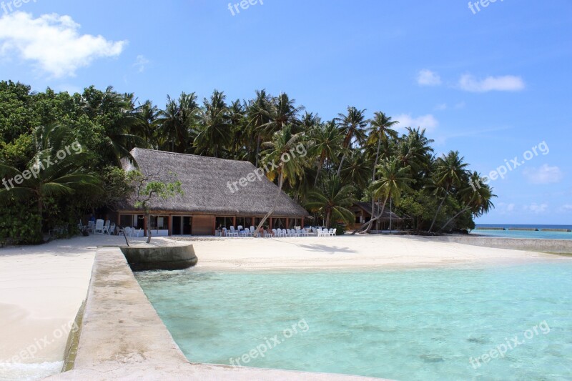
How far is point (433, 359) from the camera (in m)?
6.340
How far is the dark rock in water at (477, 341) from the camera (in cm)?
737.5
